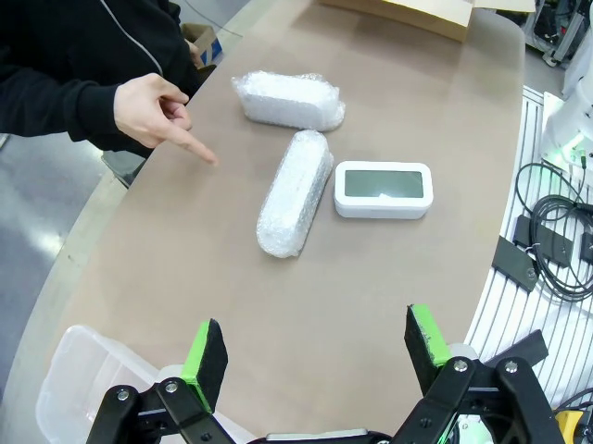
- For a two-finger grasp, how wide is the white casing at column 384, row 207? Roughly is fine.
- 78 mm
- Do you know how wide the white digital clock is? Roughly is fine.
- 78 mm
